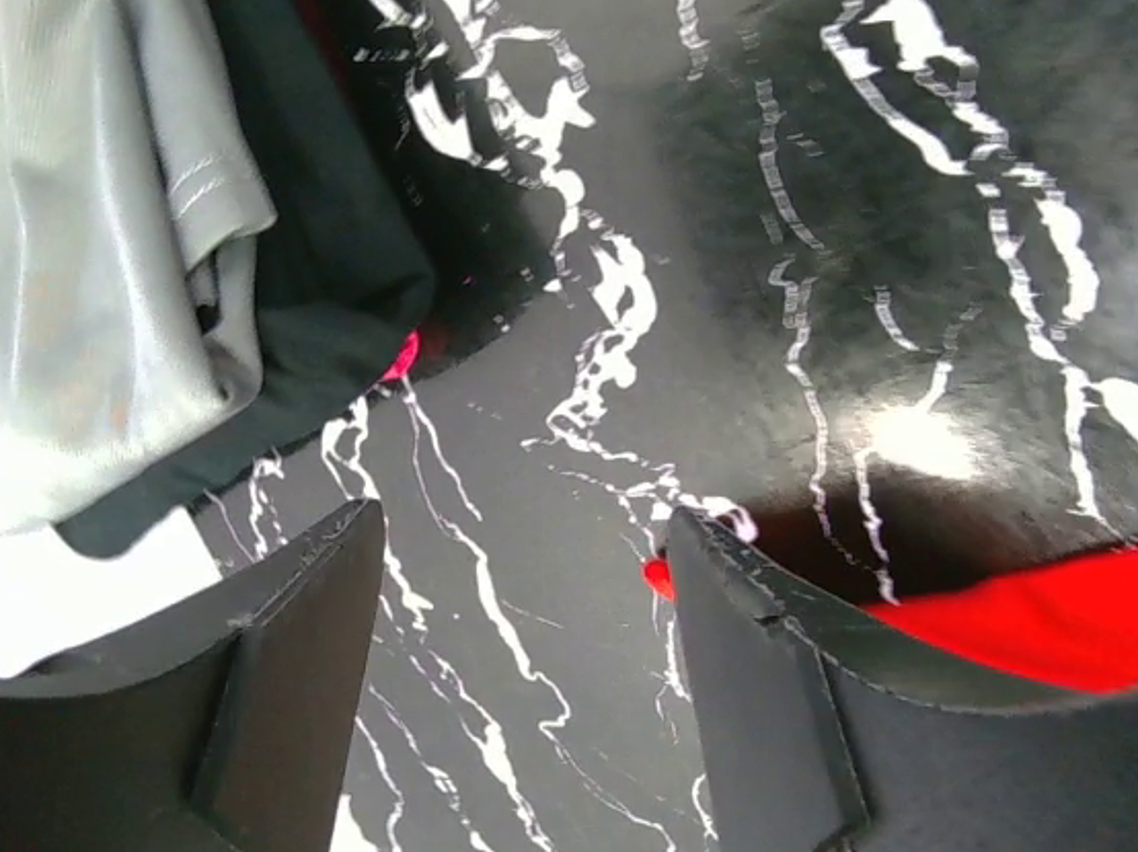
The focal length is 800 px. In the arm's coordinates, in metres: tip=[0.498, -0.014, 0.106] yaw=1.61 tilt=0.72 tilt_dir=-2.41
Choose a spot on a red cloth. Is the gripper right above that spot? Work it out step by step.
Red cloth: pixel (1099, 621)
Spot straight below the gripper: (688, 399)
Offset right in the picture ≈ 0.106 m
Offset up in the picture ≈ -0.036 m
Picture right, in the arm's axes = (cos(yaw), sin(yaw)) = (cos(1.61), sin(1.61)) = (-0.039, 0.999)
Picture up, in the arm's axes = (-sin(yaw), cos(yaw)) = (-0.999, -0.039)
Move = offset right · picture right + offset up · picture up = 0.106 · (-0.039, 0.999) + (-0.036) · (-0.999, -0.039) = (0.032, 0.107) m
Target = tip + move = (0.498, -0.014) + (0.032, 0.107) = (0.530, 0.093) m
Distance to move = √(0.032² + 0.107²) = 0.112 m
Lined up (within 0.02 m)? 0.112 ≥ 0.02, so no
